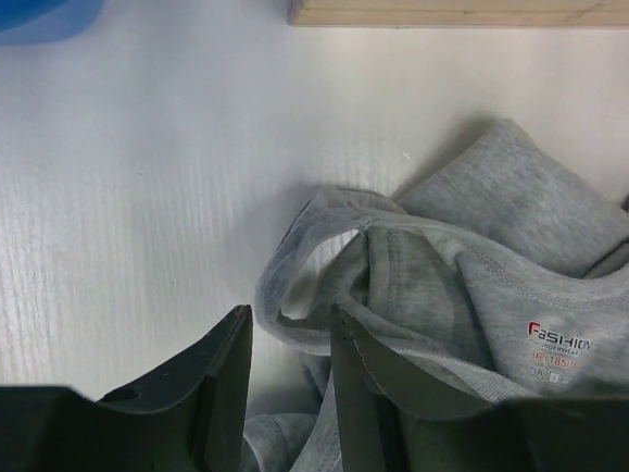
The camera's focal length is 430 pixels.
From the fingertips, how far forward (along the gripper axis) is the grey fabric at (463, 274)? [inches]
about 1.5 inches
How far to the side of the end effector does the grey fabric at (463, 274) lie? [inches]
right: 3.1 inches
